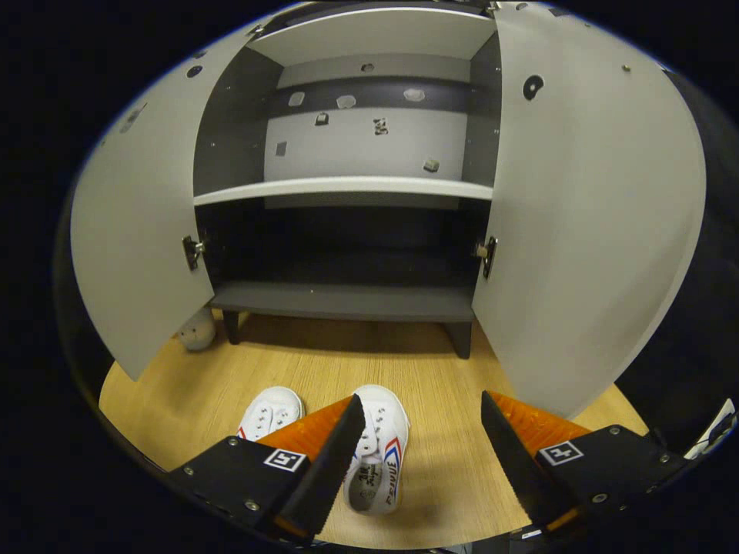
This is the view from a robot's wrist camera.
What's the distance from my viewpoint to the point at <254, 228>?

Roughly 55.8 cm.

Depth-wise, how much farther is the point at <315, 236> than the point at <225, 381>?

Roughly 28.9 cm.

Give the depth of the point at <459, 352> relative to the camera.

Roughly 40.0 cm.

